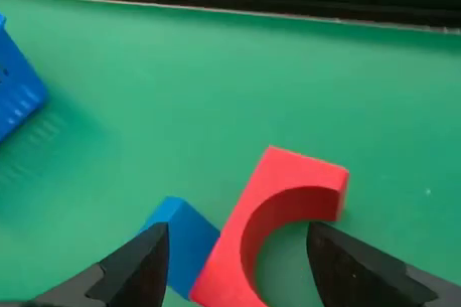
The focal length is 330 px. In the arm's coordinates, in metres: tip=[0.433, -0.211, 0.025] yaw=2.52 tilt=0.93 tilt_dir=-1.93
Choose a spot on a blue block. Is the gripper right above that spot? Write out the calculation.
Blue block: pixel (194, 234)
Where the gripper would land: (237, 235)
Gap right in the image ≈ -0.023 m
Gap up in the image ≈ 0.010 m
Image right, in the arm's axes = (cos(yaw), sin(yaw)) = (cos(2.52), sin(2.52)) = (-0.813, 0.582)
Image up, in the arm's axes = (-sin(yaw), cos(yaw)) = (-0.582, -0.813)
Move = gap right × image right + gap up × image up = -0.023 × (-0.813, 0.582) + 0.010 × (-0.582, -0.813) = (0.013, -0.022) m
Target = tip + move = (0.433, -0.211) + (0.013, -0.022) = (0.446, -0.233) m
Distance to move = √(0.013² + (-0.022)²) = 0.026 m
Lined up (within 0.02 m)? 0.026 ≥ 0.02, so no
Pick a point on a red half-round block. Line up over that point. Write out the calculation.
Red half-round block: pixel (295, 190)
Where the gripper would land: (237, 235)
Gap right in the image ≈ 0.020 m
Gap up in the image ≈ 0.015 m
Image right, in the arm's axes = (cos(yaw), sin(yaw)) = (cos(2.52), sin(2.52)) = (-0.813, 0.582)
Image up, in the arm's axes = (-sin(yaw), cos(yaw)) = (-0.582, -0.813)
Move = gap right × image right + gap up × image up = 0.020 × (-0.813, 0.582) + 0.015 × (-0.582, -0.813) = (-0.025, -0.001) m
Target = tip + move = (0.433, -0.211) + (-0.025, -0.001) = (0.408, -0.212) m
Distance to move = √((-0.025)² + (-0.001)²) = 0.025 m
Lined up to begin with (within 0.02 m)? 0.025 ≥ 0.02, so no
